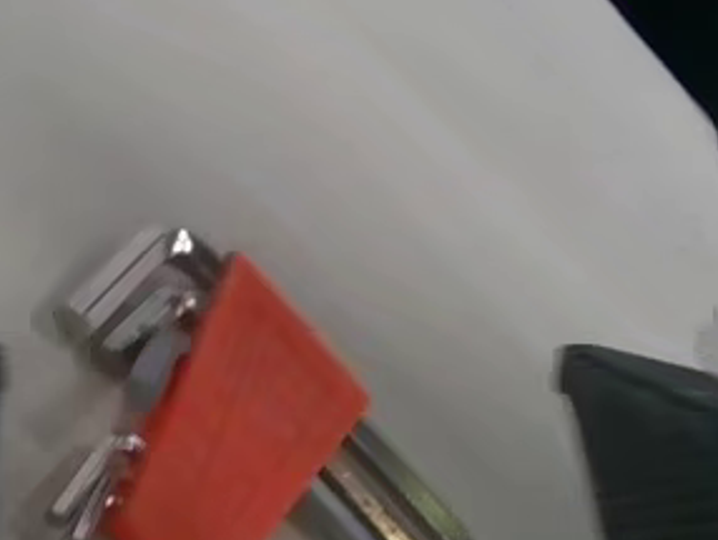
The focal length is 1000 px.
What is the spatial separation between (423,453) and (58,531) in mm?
72

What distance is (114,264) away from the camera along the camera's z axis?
129 mm

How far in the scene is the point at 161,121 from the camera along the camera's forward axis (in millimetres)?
157

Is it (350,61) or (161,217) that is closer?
(161,217)

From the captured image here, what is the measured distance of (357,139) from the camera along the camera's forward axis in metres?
0.213

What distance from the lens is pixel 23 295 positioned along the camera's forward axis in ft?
0.378

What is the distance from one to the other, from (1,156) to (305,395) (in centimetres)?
5.0

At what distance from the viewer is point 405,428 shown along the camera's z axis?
0.161m

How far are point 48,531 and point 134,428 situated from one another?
0.020m

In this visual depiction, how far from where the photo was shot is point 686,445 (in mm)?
84

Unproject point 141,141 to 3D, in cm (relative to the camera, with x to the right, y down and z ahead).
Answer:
(-3.3, -2.0, 15.0)

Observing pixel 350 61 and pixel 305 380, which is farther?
pixel 350 61

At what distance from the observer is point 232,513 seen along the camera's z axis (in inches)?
4.38

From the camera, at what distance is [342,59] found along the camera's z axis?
0.231m

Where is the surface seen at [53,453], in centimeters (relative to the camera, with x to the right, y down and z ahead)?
(-3.4, 2.1, 10.7)

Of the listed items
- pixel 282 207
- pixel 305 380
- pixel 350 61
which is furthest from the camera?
pixel 350 61

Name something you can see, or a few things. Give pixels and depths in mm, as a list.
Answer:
- hex key holder (237, 433): 116 mm

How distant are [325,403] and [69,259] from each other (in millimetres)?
38
